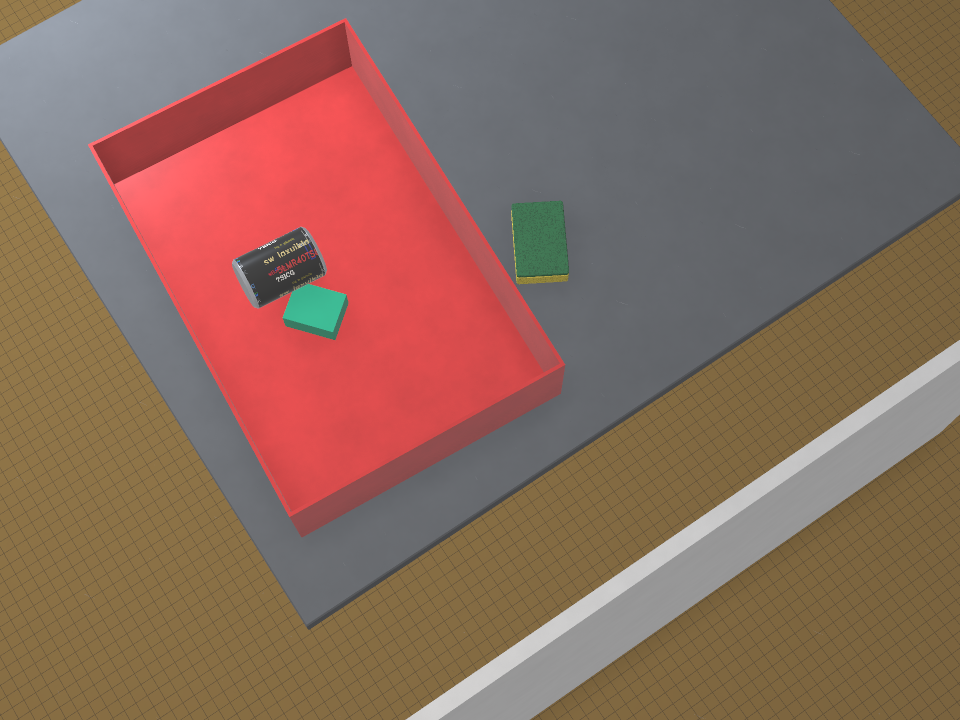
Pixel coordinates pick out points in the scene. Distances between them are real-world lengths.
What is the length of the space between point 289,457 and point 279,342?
0.546 ft

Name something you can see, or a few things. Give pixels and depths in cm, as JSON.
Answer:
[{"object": "block", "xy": [316, 311], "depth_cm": 192.1}]

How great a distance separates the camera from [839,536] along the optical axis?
2.572 meters

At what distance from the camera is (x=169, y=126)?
1.970 metres

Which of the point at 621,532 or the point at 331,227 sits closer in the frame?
the point at 331,227

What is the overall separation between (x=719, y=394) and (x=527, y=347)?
832mm

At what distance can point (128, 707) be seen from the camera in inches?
97.55

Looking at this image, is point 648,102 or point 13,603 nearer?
point 648,102

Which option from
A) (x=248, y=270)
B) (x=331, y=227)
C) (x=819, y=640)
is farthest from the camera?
(x=819, y=640)

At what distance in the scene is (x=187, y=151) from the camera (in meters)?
2.040

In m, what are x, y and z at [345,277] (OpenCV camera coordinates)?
(-0.190, -0.116, 1.972)

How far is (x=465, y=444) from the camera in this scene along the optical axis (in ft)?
6.173

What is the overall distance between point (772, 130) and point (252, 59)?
0.778 m

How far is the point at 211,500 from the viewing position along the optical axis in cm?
260.2

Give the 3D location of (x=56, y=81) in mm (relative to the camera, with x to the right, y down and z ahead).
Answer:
(-631, -415, 2084)

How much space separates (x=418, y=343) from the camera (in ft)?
6.359

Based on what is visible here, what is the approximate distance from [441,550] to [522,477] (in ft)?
2.391

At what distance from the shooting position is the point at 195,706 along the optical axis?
97.55 inches
